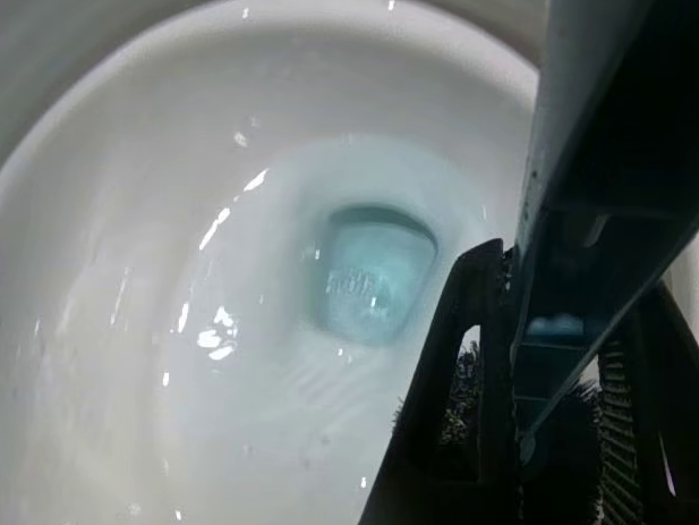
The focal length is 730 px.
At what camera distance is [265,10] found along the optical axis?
311 millimetres

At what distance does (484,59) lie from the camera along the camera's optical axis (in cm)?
29.9

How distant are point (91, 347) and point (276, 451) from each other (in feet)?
0.322

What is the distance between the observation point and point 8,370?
0.321 metres

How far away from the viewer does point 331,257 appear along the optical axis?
1.340 ft

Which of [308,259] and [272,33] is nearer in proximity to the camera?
[272,33]

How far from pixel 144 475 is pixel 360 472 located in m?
0.099

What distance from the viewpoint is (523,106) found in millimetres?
298

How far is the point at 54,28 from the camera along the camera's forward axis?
0.970ft

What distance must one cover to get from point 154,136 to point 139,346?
0.312 ft

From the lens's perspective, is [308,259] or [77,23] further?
[308,259]

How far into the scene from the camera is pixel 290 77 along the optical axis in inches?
13.20

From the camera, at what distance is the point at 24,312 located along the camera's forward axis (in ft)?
1.063

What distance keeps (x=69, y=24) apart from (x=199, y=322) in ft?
0.463

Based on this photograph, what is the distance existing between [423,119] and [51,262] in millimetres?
170

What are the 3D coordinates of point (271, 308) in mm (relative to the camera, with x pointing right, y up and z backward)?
(-39, -25, -390)

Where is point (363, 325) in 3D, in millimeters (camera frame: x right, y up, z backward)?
(9, -35, -402)

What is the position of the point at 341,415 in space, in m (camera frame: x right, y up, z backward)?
(-0.003, -0.079, -0.378)

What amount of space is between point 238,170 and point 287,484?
154 millimetres

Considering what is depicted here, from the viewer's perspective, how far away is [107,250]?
1.123 ft
